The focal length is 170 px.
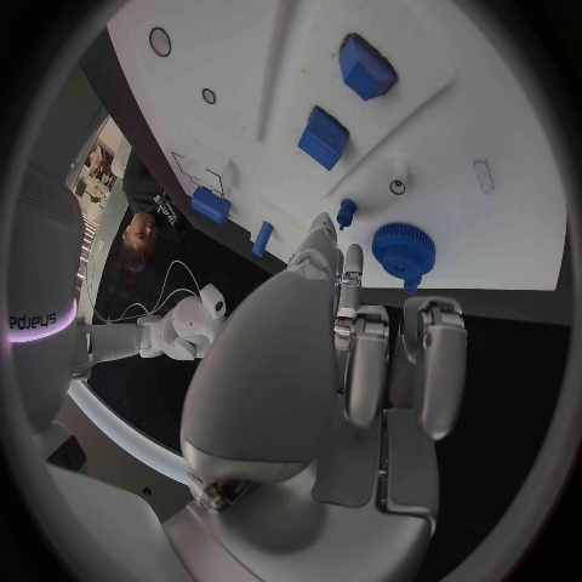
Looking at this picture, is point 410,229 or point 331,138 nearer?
point 331,138

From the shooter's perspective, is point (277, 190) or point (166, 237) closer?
point (277, 190)

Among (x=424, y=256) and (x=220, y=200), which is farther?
(x=220, y=200)

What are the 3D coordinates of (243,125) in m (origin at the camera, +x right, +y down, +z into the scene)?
(-0.037, -0.097, 0.094)

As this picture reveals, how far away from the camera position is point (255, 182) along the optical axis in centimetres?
16.6

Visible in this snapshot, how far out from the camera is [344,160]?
93 mm

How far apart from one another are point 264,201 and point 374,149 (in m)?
0.131

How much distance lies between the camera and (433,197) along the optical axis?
8.3 centimetres

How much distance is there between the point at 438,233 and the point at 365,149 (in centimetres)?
8.9

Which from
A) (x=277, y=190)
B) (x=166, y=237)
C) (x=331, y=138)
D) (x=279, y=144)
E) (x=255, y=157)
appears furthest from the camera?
(x=166, y=237)

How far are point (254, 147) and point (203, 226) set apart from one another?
0.492 meters

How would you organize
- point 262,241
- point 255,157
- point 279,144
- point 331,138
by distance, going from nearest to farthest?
point 331,138 → point 279,144 → point 255,157 → point 262,241

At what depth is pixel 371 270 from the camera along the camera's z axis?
8.94 inches

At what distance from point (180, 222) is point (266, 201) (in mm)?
944

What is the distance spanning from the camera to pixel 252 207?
0.727 ft

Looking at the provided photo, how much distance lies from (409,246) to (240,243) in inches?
17.52

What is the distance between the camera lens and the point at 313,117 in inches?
2.69

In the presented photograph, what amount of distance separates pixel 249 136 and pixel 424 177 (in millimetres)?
127

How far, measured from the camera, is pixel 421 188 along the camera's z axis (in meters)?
0.085

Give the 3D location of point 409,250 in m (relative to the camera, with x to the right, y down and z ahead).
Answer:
(0.100, -0.028, 0.121)

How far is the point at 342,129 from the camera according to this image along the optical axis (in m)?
0.074

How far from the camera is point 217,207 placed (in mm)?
223

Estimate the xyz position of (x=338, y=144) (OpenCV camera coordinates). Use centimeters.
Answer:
(2.4, -6.2, 7.3)
